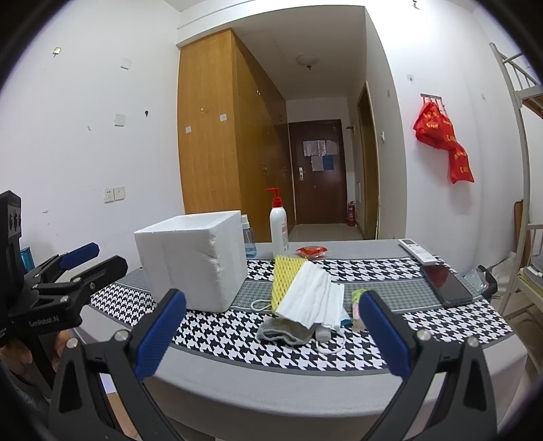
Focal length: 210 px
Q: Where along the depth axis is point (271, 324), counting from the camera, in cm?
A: 29.8
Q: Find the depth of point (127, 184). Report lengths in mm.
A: 1159
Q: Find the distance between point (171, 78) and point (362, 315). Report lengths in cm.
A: 219.6
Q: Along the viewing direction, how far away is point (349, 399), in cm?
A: 15.9
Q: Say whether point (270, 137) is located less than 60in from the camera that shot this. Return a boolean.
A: False
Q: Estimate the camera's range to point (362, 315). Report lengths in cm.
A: 10.0
